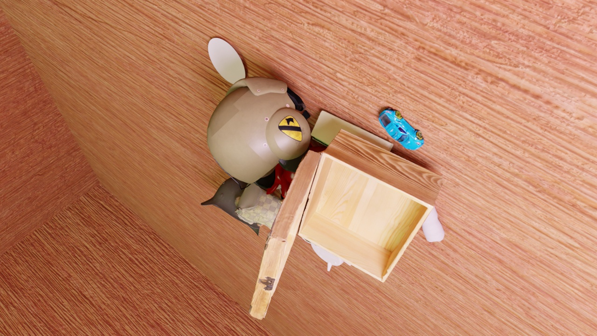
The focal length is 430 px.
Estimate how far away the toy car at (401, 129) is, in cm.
86.1
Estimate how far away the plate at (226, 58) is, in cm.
112.7
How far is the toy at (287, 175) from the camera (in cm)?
111.5
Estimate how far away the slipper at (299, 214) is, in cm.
139.4
